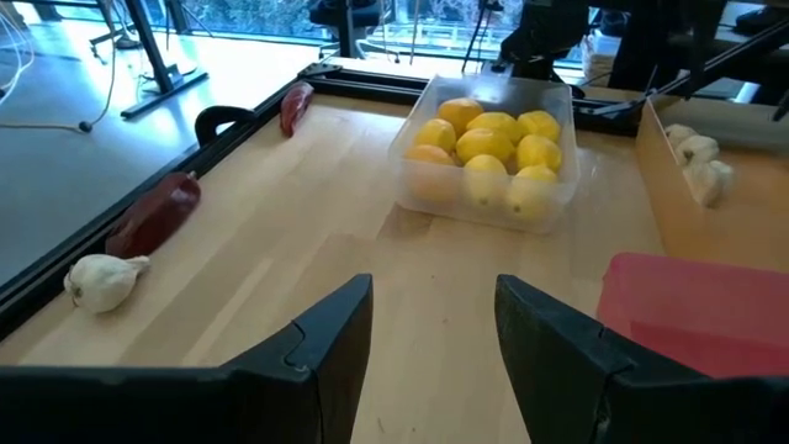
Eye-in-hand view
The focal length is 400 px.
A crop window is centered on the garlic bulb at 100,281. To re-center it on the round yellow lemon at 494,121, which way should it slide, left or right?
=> Right.
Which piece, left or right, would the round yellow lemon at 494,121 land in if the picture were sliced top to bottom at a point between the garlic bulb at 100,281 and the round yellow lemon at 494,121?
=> Right.
